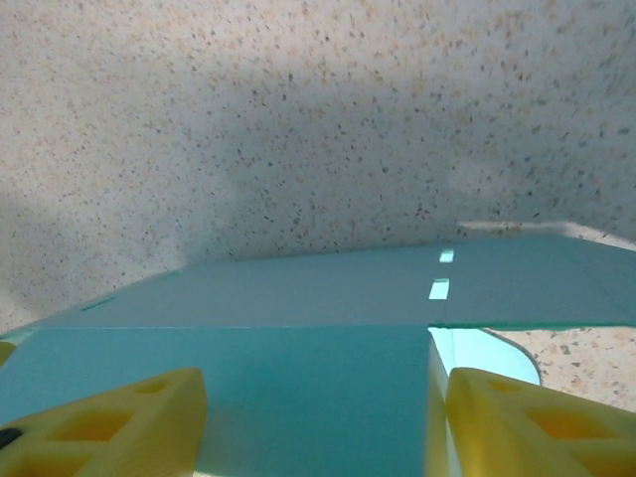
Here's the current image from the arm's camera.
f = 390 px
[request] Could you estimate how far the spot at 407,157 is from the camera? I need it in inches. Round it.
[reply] 8in
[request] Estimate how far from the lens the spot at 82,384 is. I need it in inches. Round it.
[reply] 5in
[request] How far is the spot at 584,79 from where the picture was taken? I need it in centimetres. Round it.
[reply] 16cm
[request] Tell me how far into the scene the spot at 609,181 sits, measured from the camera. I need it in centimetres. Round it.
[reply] 16cm
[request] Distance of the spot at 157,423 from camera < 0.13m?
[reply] yes
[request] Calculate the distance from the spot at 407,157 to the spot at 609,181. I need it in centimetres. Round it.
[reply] 9cm
